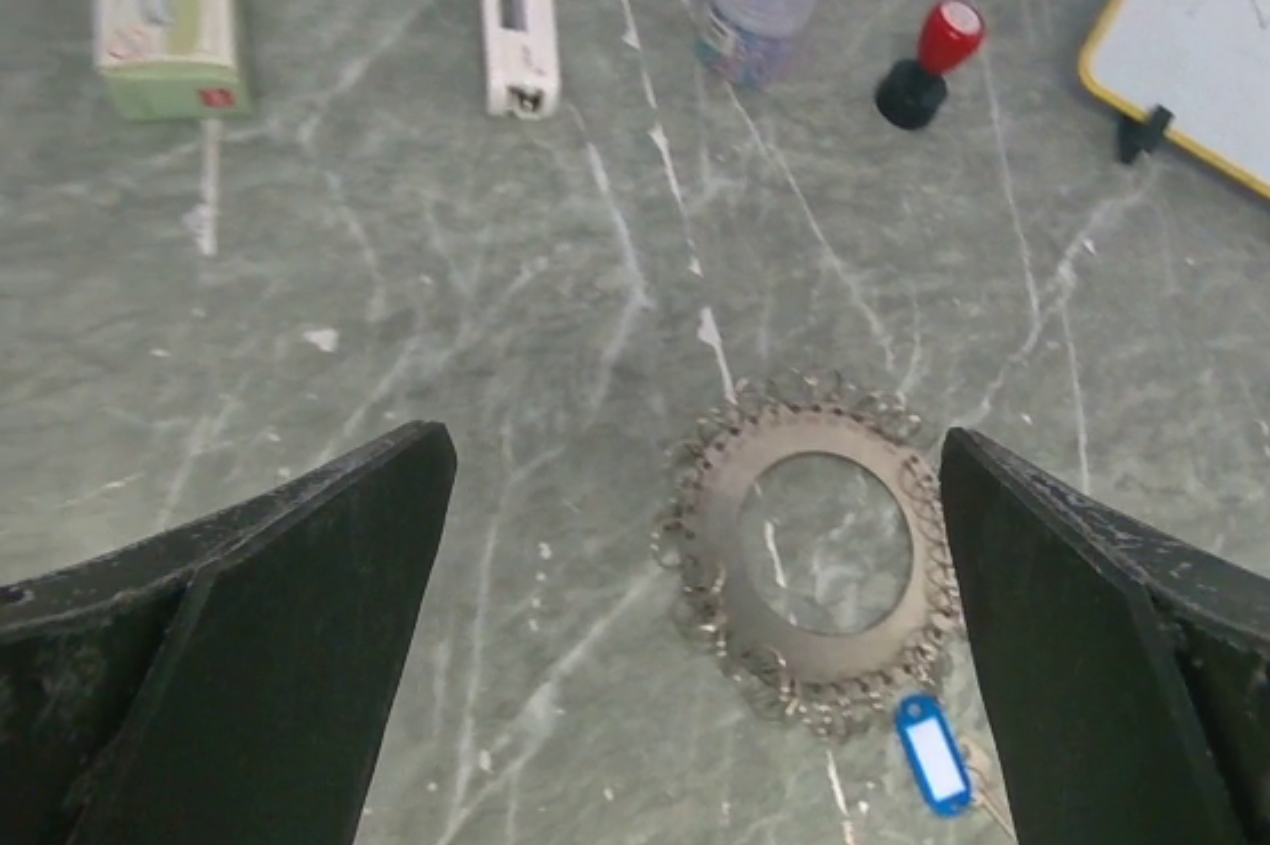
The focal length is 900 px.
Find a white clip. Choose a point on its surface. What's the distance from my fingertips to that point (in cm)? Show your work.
Where the fingertips would meet: pixel (736, 450), depth ≈ 14.9 cm
White clip: pixel (519, 33), depth ≈ 46.8 cm
Ahead = object depth − fingertip depth = 46.8 − 14.9 = 31.9 cm
Right of the fingertips ≈ -11.1 cm
Down from the fingertips ≈ -17.8 cm
Total distance = √(ahead² + right² + down²) = √(31.9² + (-11.1)² + (-17.8)²) = 38.2 cm
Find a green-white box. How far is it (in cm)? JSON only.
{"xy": [170, 62], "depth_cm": 39.3}
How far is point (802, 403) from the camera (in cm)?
44.5
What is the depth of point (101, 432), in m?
0.350
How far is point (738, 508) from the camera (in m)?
0.409
